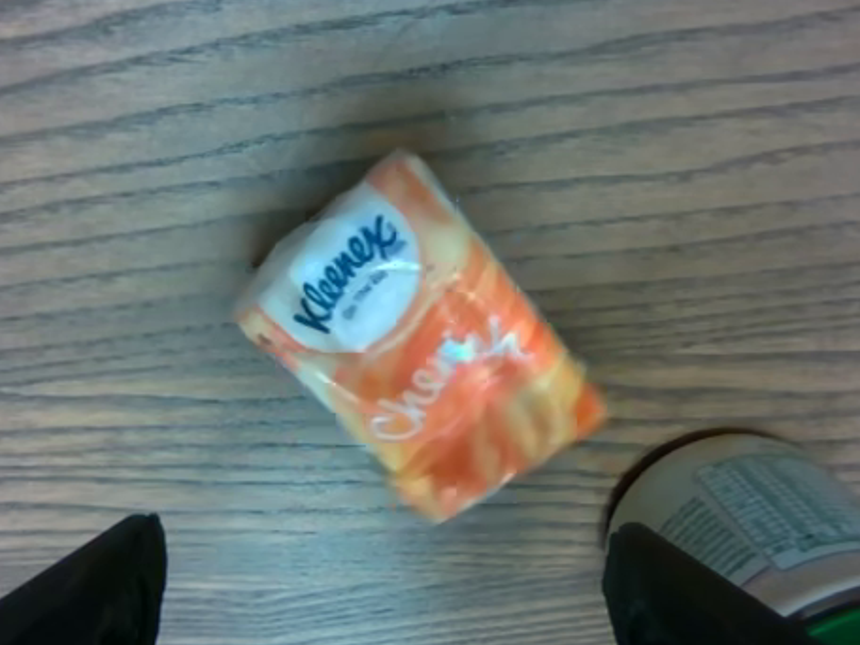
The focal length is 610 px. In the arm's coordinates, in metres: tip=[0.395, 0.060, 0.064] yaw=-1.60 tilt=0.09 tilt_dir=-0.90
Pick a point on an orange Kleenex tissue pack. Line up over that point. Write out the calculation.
Orange Kleenex tissue pack: pixel (425, 338)
Spot straight below the gripper: (377, 416)
Gap right in the picture ≈ 0.010 m
Gap up in the picture ≈ 0.018 m
Picture right, in the arm's axes = (cos(yaw), sin(yaw)) = (cos(-1.60), sin(-1.60)) = (-0.029, -1.000)
Picture up, in the arm's axes = (-sin(yaw), cos(yaw)) = (1.000, -0.029)
Move = gap right × picture right + gap up × picture up = 0.010 × (-0.029, -1.000) + 0.018 × (1.000, -0.029) = (0.018, -0.011) m
New position = tip + move = (0.395, 0.060) + (0.018, -0.011) = (0.413, 0.049) m
Distance to move = √(0.018² + (-0.011)²) = 0.021 m
Lined up before moving (within 0.02 m)? 0.021 ≥ 0.02, so no
